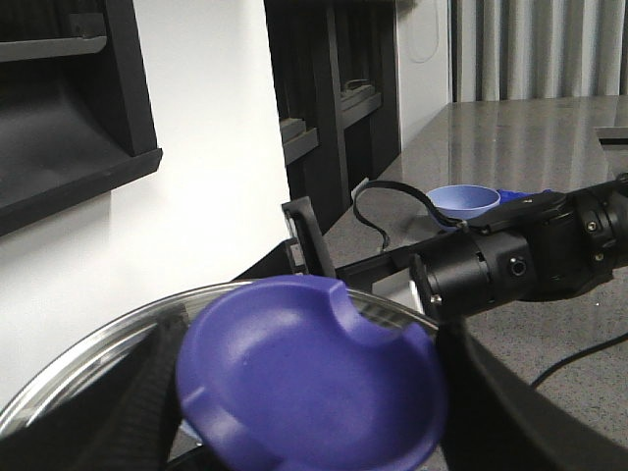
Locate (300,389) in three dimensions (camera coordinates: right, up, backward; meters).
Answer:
(-0.003, -0.038, -0.106)

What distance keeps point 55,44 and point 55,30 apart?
33mm

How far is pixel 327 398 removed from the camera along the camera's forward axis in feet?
0.34

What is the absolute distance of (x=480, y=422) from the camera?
0.316ft

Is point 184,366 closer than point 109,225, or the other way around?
point 184,366

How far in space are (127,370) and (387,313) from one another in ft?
0.47

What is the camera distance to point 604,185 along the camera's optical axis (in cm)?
32.1

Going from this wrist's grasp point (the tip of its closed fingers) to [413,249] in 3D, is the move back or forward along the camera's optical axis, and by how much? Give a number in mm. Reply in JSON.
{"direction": "forward", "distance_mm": 197}

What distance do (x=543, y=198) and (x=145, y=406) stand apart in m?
0.29

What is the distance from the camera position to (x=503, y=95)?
8.701 ft

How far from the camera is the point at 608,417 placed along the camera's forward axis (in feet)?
1.75

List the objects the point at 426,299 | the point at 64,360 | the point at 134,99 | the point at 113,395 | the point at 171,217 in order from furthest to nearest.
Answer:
the point at 171,217
the point at 134,99
the point at 426,299
the point at 64,360
the point at 113,395

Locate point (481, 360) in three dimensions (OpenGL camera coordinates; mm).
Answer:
(34, -29, -99)

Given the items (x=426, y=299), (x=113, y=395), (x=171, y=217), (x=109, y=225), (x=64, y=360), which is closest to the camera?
(x=113, y=395)

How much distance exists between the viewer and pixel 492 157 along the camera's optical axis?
5.044ft

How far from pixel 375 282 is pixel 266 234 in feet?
1.87

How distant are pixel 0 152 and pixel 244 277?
22.8cm

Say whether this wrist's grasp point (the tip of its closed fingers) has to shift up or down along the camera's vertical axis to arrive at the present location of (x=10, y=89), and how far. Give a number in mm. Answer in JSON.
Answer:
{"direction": "up", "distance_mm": 136}

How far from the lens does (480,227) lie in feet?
1.02

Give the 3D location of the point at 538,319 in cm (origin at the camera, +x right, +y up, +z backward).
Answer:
(32.3, -15.0, -70.5)

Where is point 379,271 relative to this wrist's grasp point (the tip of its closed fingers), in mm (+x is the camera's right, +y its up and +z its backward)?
(41, -1, -184)

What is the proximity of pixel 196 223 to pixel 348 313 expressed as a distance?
22.30 inches

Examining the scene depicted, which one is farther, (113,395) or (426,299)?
(426,299)

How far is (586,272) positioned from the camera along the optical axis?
308 millimetres

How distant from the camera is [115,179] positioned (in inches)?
17.41

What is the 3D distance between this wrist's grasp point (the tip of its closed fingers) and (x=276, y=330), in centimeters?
1.0

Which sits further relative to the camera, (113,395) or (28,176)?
(28,176)
